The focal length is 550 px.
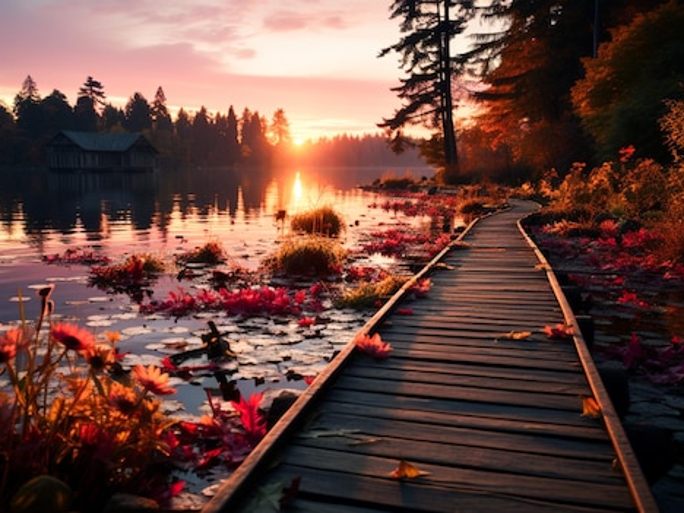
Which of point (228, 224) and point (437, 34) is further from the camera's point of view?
point (437, 34)

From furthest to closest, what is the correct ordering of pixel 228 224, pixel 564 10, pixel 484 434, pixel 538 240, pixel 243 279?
1. pixel 564 10
2. pixel 228 224
3. pixel 538 240
4. pixel 243 279
5. pixel 484 434

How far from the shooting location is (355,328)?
702cm

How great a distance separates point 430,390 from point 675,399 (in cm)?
231

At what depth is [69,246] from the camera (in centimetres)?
1446

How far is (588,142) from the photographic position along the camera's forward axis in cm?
3029

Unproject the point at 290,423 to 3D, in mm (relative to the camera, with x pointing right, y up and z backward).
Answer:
(-292, -930, -3049)

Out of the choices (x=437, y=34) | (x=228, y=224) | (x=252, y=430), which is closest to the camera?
(x=252, y=430)

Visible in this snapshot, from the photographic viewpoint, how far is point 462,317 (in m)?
5.91

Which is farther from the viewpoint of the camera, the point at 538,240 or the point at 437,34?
the point at 437,34

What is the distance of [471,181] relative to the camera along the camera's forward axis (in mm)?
38813

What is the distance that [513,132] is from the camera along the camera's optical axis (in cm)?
3825

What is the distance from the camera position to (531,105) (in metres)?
35.3

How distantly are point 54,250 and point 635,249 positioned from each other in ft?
44.9

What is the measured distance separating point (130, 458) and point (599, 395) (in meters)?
2.80

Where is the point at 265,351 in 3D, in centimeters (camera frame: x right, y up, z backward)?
(-84, -103, -591)

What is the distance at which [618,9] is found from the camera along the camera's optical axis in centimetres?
3160

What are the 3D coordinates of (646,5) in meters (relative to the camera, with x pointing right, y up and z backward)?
(15.98, 13.25, -30.33)

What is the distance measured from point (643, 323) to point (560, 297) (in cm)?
142

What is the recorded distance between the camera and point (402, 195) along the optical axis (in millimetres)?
38176

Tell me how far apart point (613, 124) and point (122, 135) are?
5867 cm

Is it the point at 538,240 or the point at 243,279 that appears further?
the point at 538,240

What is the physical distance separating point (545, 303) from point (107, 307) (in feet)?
19.7
